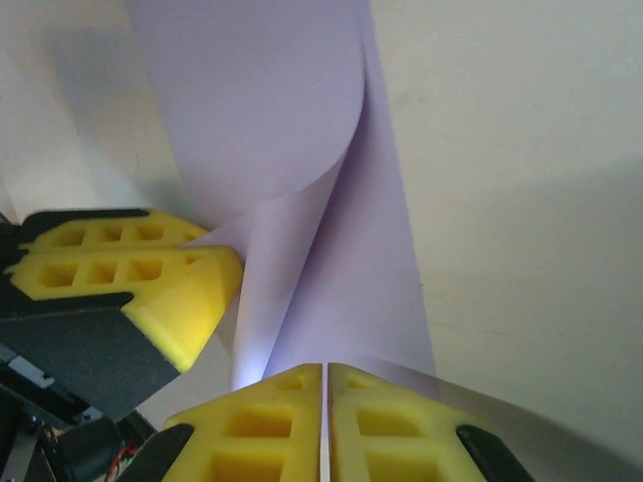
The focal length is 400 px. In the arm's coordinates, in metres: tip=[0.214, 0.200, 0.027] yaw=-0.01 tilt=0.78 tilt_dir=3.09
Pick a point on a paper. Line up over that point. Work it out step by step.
Paper: pixel (275, 128)
Where the gripper would land: (370, 347)
Offset right in the picture ~ -0.035 m
Offset up in the picture ~ 0.053 m
Picture right, in the arm's axes = (cos(yaw), sin(yaw)) = (cos(-0.01), sin(-0.01)) = (1.000, -0.010)
Picture up, in the arm's axes = (-sin(yaw), cos(yaw)) = (0.010, 1.000)
Move = offset right * picture right + offset up * picture up = -0.035 * (1.000, -0.010) + 0.053 * (0.010, 1.000) = (-0.034, 0.053) m
Goal = tip + move = (0.214, 0.200) + (-0.034, 0.053) = (0.180, 0.253) m
Length of the move = sqrt((-0.034)**2 + 0.053**2) = 0.063 m
Already lined up (within 0.02 m)? 0.063 >= 0.02, so no
